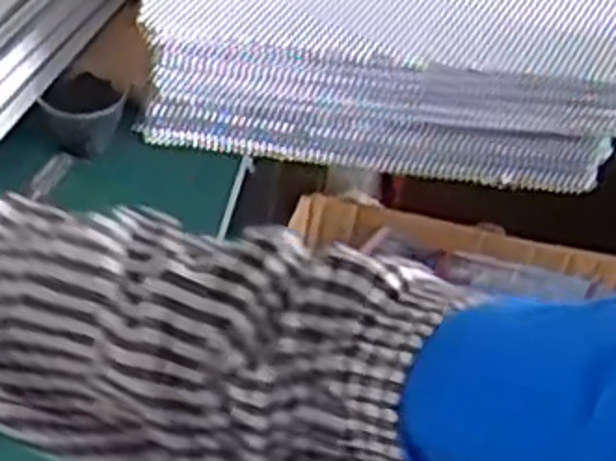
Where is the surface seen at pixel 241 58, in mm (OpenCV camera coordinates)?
(-47, -119, 733)

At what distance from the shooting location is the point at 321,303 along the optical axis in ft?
1.33

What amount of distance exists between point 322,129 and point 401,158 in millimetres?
66

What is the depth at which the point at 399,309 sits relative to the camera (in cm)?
39.4

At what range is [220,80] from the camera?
0.75 meters

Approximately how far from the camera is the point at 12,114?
0.75 m

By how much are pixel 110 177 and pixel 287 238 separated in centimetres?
39.1

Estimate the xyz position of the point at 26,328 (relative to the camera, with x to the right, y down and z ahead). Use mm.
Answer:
(-113, 39, 414)

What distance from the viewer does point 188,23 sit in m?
0.72

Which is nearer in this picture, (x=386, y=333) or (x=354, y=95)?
(x=386, y=333)

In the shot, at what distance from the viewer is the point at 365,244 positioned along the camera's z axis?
0.97m

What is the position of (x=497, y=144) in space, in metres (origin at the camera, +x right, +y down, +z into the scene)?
(0.136, -0.062, 0.781)

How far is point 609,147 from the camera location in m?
0.77

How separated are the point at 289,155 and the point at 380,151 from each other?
68mm

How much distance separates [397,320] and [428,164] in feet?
1.40

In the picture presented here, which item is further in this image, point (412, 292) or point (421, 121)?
point (421, 121)

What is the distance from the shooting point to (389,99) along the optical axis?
751 millimetres

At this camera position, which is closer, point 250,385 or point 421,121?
point 250,385

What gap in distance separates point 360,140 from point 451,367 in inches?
17.18

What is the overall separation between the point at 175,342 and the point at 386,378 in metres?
0.09

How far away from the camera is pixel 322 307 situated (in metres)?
0.41
